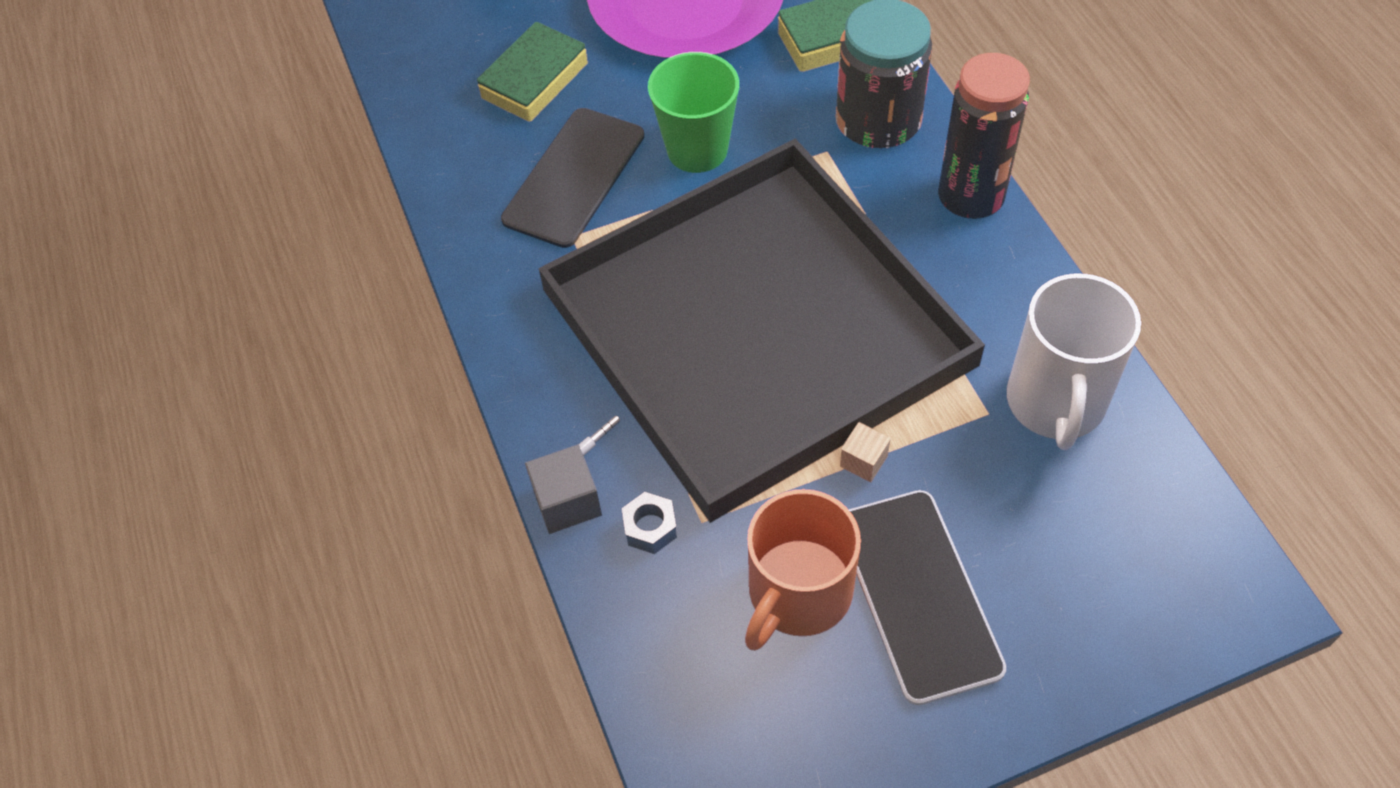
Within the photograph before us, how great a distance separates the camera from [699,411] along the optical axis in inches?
43.33

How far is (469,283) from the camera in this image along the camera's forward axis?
118.4 centimetres

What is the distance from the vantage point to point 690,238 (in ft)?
3.93

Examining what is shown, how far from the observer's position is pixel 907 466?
3.507ft

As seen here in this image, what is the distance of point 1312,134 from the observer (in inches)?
89.92

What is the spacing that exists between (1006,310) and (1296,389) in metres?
1.08

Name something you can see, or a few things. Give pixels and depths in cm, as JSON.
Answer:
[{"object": "cube", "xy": [864, 452], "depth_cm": 104.5}, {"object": "cup", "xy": [695, 95], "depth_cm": 124.0}]

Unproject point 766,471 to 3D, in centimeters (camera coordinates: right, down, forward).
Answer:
(5.1, 6.0, 103.6)

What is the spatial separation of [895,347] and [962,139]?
18.2 centimetres

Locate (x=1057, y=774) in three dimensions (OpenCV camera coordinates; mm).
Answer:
(459, 488, 1722)

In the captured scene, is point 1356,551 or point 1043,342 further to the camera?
point 1356,551

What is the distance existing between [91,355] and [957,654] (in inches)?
65.23

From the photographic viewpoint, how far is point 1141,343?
2.07 meters

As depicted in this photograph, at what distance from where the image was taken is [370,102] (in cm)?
130.8

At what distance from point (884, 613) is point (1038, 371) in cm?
21.8

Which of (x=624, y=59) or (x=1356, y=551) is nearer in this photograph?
(x=624, y=59)

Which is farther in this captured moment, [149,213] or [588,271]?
[149,213]

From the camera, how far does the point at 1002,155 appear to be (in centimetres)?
112.8
